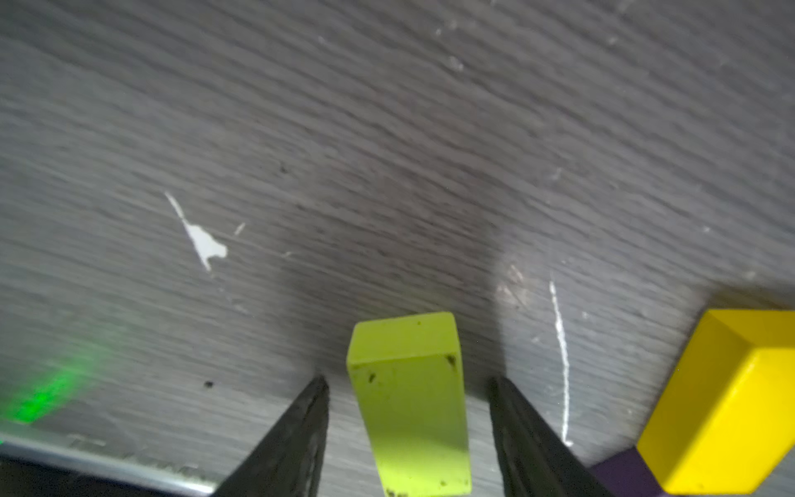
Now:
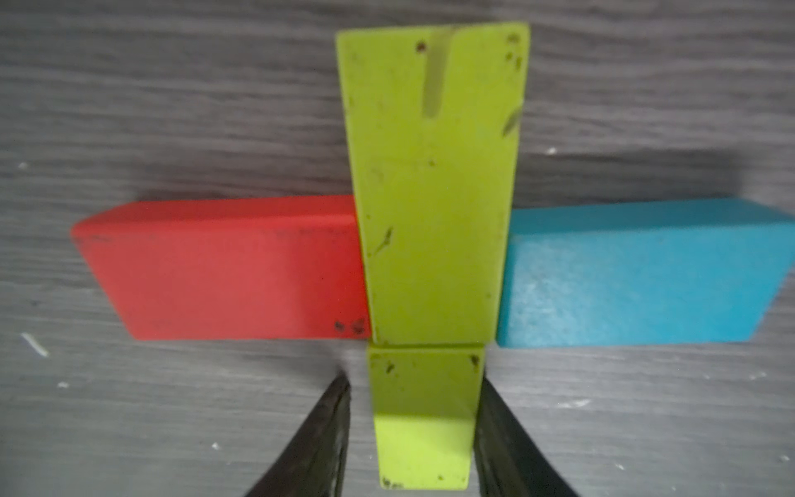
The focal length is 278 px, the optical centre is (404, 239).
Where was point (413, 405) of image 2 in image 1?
moved
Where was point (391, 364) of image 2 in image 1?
moved
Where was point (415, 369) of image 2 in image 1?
moved
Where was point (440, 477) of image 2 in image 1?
moved
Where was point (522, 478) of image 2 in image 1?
on the gripper
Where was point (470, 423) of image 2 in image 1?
moved
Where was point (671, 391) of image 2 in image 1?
out of view
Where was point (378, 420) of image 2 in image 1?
moved
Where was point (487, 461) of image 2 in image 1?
on the gripper
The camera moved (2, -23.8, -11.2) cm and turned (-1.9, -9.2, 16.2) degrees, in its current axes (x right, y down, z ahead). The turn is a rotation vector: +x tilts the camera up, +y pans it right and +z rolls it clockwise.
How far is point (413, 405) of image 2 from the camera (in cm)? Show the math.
In image 1: it moved, so can't triangulate
Depth by eye ≈ 7.6 cm
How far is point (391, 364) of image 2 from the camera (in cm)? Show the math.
In image 1: it moved, so can't triangulate
Depth by eye ≈ 7.0 cm
